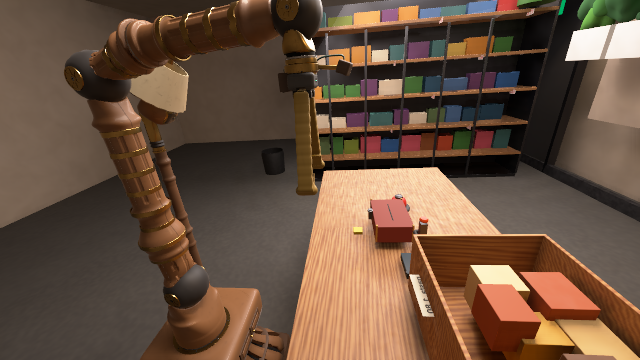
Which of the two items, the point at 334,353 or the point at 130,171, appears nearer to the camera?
the point at 130,171

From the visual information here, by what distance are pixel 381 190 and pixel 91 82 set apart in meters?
1.634

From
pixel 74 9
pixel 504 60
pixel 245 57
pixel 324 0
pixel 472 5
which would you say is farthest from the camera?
pixel 245 57

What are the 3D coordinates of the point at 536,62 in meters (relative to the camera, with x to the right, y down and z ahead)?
(2.798, -1.518, 3.211)

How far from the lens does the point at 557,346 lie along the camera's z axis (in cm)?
60.8

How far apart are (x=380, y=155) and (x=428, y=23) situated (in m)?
1.813

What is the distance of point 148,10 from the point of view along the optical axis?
5.381 meters

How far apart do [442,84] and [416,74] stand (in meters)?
0.582

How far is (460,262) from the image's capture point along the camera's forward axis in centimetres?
93.7

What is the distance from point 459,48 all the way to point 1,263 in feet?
19.203

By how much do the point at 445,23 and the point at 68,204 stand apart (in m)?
6.119

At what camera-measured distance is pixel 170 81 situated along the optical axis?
763mm

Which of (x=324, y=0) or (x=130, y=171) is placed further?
(x=324, y=0)

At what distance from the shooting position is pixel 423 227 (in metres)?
0.992

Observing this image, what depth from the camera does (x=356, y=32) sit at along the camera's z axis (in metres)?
3.514

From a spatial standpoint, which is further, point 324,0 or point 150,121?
point 324,0

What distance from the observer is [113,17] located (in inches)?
198.17

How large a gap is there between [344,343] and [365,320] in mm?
115

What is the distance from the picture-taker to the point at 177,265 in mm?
824

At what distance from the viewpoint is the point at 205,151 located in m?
6.228

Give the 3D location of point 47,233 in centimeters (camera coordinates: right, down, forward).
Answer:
(-340.8, 66.9, 310.8)

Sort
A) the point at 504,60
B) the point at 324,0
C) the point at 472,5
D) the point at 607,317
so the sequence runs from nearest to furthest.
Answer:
the point at 607,317, the point at 472,5, the point at 504,60, the point at 324,0

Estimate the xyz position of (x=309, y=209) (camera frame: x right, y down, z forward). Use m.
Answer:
(-0.136, 0.382, 3.216)
